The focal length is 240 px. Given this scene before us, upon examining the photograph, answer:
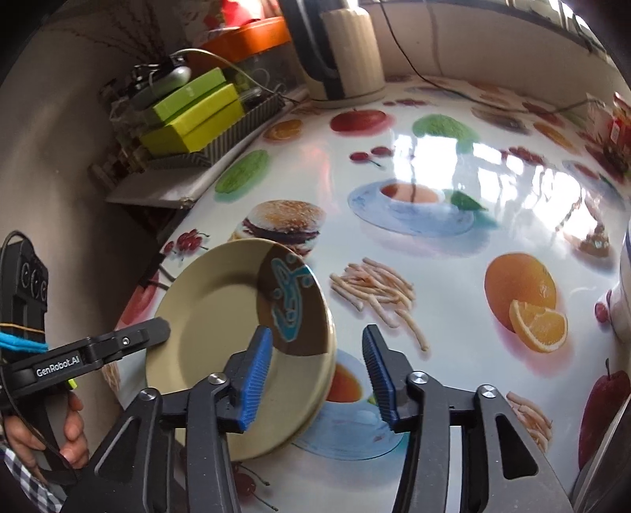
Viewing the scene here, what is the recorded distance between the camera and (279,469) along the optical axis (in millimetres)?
110

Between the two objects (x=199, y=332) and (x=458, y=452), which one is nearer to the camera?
(x=458, y=452)

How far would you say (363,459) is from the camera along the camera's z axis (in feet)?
0.338

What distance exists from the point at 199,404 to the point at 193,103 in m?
0.471

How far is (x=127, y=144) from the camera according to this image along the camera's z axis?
1.719 ft

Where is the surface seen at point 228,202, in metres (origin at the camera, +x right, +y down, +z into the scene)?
(-0.102, -0.079, 0.269)

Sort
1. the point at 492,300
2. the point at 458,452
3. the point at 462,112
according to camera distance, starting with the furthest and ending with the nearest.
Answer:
the point at 462,112 > the point at 492,300 > the point at 458,452

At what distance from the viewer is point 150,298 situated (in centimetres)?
22.7

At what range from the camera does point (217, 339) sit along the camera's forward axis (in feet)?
0.491

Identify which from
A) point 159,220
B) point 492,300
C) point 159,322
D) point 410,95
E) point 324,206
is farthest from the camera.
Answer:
point 159,220

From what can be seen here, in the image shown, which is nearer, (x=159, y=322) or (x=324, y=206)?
(x=159, y=322)

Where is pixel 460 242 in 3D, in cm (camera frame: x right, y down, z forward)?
(10.7, -1.9, 15.6)

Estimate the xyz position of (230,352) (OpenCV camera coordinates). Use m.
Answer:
(-0.054, 0.053, 0.141)

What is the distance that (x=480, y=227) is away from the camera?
0.511 feet

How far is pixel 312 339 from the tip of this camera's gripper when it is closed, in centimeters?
1.3

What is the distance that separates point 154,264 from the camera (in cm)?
25.7

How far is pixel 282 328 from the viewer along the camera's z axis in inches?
5.14

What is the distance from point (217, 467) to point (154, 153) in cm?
64.0

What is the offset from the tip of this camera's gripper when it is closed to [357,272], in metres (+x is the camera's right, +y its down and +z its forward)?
(0.029, -0.034, 0.040)

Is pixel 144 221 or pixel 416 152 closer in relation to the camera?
pixel 416 152

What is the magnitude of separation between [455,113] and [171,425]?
42.5 centimetres

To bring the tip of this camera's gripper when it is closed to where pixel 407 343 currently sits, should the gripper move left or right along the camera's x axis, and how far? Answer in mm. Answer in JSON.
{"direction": "right", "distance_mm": 54}

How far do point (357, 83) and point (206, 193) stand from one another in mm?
288

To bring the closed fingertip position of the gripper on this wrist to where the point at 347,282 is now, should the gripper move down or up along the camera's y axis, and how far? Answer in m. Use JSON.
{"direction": "up", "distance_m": 0.027}

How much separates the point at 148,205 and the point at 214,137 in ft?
0.668

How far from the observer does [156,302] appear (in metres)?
0.220

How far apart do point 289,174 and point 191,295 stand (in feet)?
0.555
